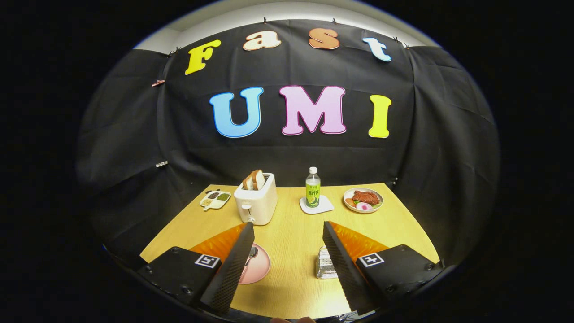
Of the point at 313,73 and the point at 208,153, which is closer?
the point at 313,73

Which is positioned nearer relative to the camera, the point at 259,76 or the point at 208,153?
the point at 259,76

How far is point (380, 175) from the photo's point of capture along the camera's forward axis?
2.913 ft

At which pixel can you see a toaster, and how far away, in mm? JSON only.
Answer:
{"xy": [256, 202], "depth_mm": 504}

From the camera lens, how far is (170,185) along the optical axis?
0.87m

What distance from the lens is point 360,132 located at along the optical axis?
0.78m

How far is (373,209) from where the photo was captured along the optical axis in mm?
541

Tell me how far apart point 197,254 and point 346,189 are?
2.663 feet

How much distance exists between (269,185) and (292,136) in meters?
0.38

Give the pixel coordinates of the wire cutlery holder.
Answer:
(324, 264)

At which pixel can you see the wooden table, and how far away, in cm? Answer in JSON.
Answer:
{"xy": [291, 273], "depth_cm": 32.1}

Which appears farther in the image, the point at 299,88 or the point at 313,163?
the point at 313,163

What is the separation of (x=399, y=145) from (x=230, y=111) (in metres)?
1.12

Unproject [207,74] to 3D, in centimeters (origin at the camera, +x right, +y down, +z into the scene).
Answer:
(-55.1, -70.4, 65.0)

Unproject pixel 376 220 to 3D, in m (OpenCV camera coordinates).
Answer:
(0.354, 0.249, 0.502)

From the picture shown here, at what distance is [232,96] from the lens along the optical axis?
0.72 meters

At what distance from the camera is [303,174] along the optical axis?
906 mm

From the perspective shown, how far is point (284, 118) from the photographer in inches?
30.43

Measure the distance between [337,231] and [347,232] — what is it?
1.0 centimetres

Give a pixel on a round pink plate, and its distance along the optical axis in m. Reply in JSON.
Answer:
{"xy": [259, 268], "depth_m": 0.335}

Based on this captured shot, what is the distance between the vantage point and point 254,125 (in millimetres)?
795
